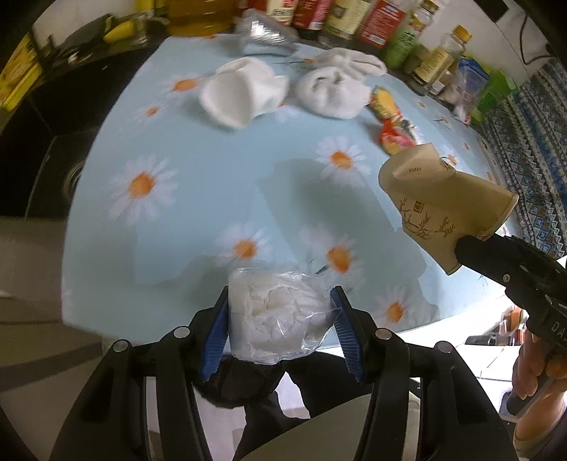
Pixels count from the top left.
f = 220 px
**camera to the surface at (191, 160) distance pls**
16.4 centimeters.

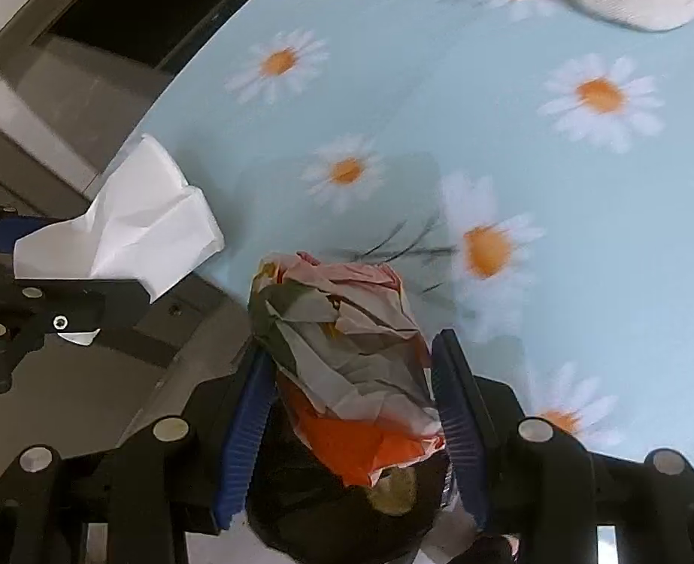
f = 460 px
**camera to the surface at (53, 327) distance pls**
12.6 centimeters.

